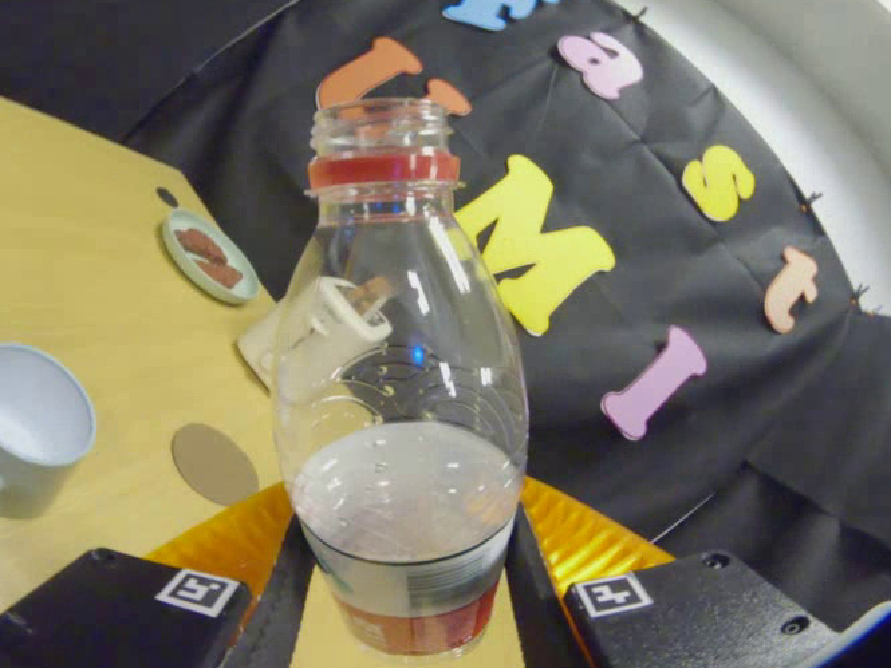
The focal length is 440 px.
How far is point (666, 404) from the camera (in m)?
0.879
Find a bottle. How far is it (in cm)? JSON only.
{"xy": [399, 390], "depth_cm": 8.5}
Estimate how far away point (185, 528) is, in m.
0.264
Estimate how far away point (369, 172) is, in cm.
8.3
